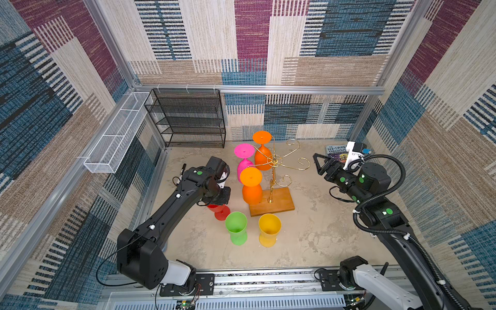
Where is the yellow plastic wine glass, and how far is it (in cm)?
(270, 224), 79.2 cm
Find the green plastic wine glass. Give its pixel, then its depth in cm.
(236, 222), 79.3 cm
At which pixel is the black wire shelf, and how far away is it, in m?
(185, 118), 1.125 m
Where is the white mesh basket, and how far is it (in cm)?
(107, 154), 72.0 cm
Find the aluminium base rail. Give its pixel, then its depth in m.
(232, 290), 0.739 m
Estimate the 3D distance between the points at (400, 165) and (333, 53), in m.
0.592
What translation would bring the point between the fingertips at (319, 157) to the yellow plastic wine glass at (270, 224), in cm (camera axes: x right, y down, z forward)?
-16.3, 27.0, 10.5
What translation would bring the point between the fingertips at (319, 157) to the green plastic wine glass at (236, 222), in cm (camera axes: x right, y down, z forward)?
-29.9, 26.1, 10.6
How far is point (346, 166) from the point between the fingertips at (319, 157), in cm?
11.1
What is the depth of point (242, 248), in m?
0.850
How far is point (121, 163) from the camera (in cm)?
70.2
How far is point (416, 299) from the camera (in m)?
0.483
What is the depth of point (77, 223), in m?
0.645
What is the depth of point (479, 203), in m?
0.571
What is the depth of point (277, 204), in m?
0.952
